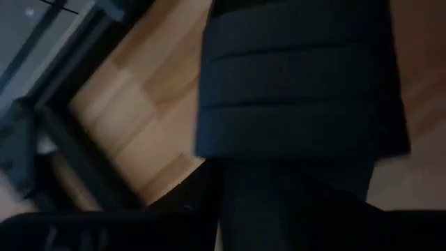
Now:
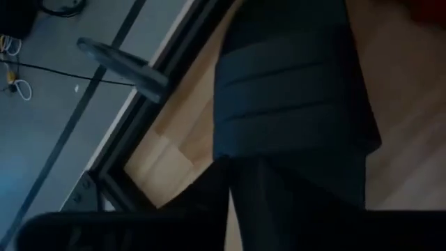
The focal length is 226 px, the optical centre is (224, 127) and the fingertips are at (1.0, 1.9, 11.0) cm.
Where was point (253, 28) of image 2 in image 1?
out of view
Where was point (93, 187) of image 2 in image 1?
[23, 120]
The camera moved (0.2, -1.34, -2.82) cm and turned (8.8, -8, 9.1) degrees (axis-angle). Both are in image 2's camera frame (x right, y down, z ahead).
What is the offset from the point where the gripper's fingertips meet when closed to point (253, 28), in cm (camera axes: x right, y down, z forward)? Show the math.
Match in image 1: out of view, so can't triangulate
Depth by eye ≈ 14.6 cm
Right of the camera = (x − centre x) × depth / focal length = (253 − 224) × 14.6 / 226 = 1.9 cm
Down from the camera = (y − centre y) × depth / focal length = (28 − 127) × 14.6 / 226 = -6.4 cm
From the fingertips = (right, down, depth) − fingertips = (1.9, -6.4, 14.6) − (1.0, 1.9, 11.0) = (0.9, -8.3, 3.6) cm
Would closing now pinch that exact spot? no
